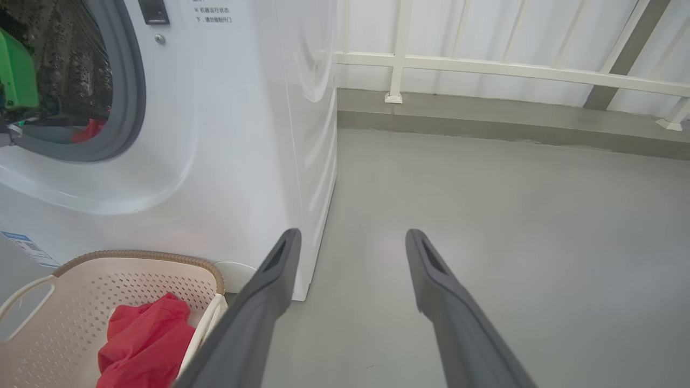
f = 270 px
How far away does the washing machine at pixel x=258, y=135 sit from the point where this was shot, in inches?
10

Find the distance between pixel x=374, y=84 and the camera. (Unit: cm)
103

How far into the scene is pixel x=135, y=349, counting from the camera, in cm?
32

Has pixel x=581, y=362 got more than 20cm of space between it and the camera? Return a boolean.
true

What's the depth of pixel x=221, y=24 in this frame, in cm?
19

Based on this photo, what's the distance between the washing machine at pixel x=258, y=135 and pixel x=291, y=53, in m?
0.09

